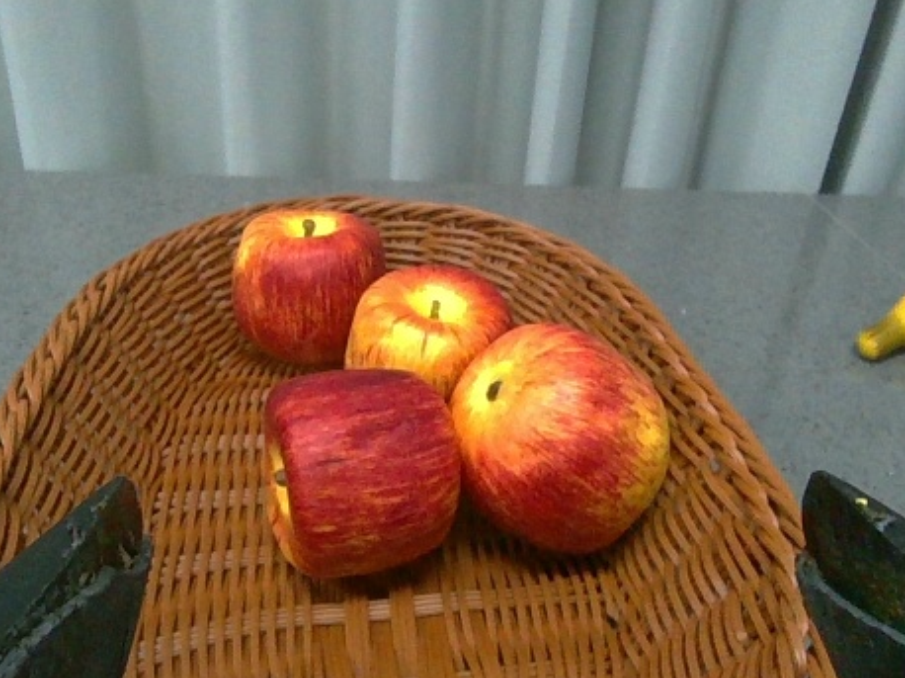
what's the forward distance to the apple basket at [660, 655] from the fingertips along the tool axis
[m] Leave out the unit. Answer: 0.068
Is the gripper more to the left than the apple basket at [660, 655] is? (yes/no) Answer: yes
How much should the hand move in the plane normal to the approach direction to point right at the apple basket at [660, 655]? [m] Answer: 0.069 to the right; 0.125 down
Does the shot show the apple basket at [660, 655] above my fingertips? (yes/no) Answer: no
